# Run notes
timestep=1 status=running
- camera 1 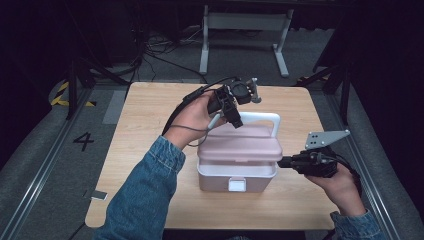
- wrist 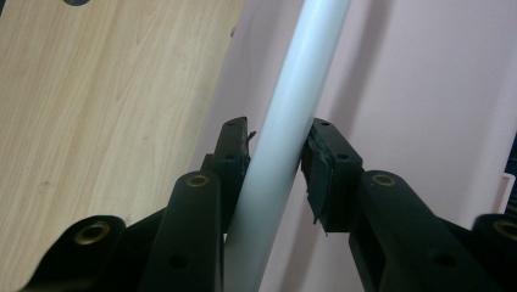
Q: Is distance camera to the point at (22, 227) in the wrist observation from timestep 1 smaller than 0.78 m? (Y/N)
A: Y.
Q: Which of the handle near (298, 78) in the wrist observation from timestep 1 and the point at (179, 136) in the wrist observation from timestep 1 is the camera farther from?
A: The point at (179, 136) in the wrist observation from timestep 1.
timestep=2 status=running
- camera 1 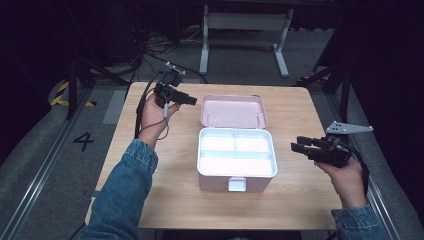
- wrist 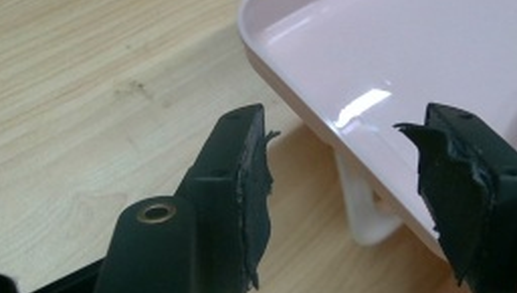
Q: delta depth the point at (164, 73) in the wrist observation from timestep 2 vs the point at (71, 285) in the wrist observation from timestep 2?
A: 0.228 m.
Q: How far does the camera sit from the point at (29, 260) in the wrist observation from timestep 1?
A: 0.327 m.
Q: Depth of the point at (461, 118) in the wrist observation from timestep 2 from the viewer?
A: 0.094 m.
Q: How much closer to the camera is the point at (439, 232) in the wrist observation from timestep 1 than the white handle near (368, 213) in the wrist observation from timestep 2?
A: 0.217 m.
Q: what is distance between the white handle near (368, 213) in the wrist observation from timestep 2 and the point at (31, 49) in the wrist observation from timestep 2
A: 0.238 m.
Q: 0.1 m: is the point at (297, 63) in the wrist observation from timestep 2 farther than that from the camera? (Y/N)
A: Y.
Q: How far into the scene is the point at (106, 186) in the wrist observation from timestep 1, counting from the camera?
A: 0.326 m.
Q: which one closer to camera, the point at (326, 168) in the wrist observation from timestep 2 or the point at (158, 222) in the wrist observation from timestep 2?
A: The point at (158, 222) in the wrist observation from timestep 2.
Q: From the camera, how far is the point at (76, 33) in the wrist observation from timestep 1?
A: 0.337 m.
